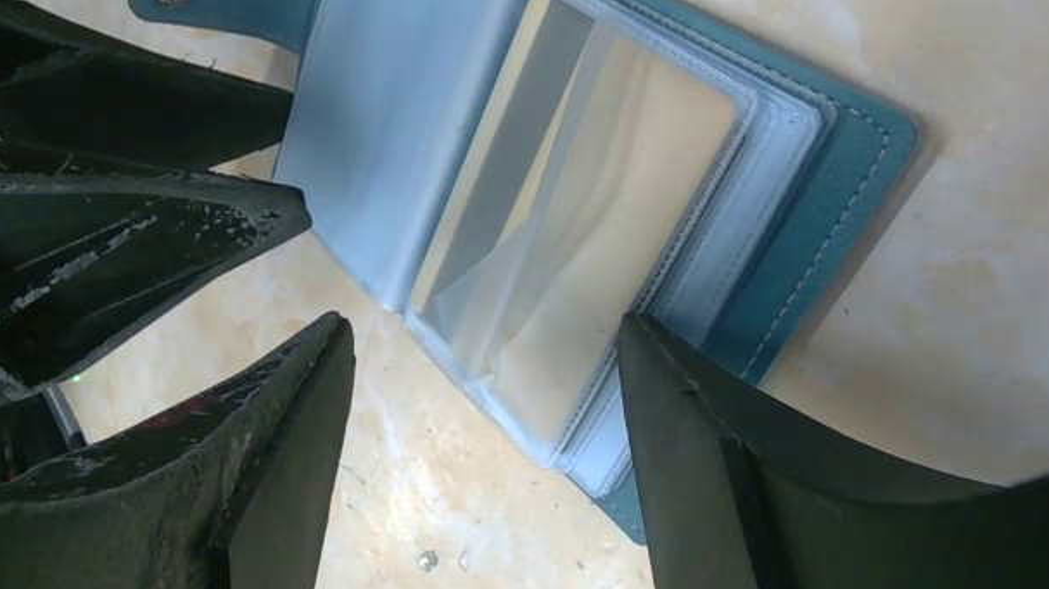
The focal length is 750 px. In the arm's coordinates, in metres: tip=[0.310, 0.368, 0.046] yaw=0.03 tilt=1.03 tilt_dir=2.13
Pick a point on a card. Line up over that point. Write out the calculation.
Card: pixel (623, 221)
Spot straight below the gripper: (553, 314)
Error right in the picture ~ 0.019 m
Error up in the picture ~ 0.020 m
Picture right, in the arm's axes = (cos(yaw), sin(yaw)) = (cos(0.03), sin(0.03)) = (1.000, 0.030)
Picture up, in the arm's axes = (-sin(yaw), cos(yaw)) = (-0.030, 1.000)
Move = error right * picture right + error up * picture up = 0.019 * (1.000, 0.030) + 0.020 * (-0.030, 1.000) = (0.018, 0.021) m
Goal = tip + move = (0.310, 0.368) + (0.018, 0.021) = (0.328, 0.389) m
Distance to move = sqrt(0.018**2 + 0.021**2) = 0.028 m
Lined up to begin with (within 0.02 m)? 0.028 >= 0.02, so no
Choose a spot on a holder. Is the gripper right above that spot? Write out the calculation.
Holder: pixel (837, 194)
Spot straight below the gripper: (553, 314)
Error right in the picture ~ 0.059 m
Error up in the picture ~ 0.026 m
Picture right, in the arm's axes = (cos(yaw), sin(yaw)) = (cos(0.03), sin(0.03)) = (1.000, 0.030)
Picture up, in the arm's axes = (-sin(yaw), cos(yaw)) = (-0.030, 1.000)
Move = error right * picture right + error up * picture up = 0.059 * (1.000, 0.030) + 0.026 * (-0.030, 1.000) = (0.058, 0.028) m
Goal = tip + move = (0.310, 0.368) + (0.058, 0.028) = (0.368, 0.396) m
Distance to move = sqrt(0.058**2 + 0.028**2) = 0.064 m
Lined up (within 0.02 m)? 0.064 >= 0.02, so no
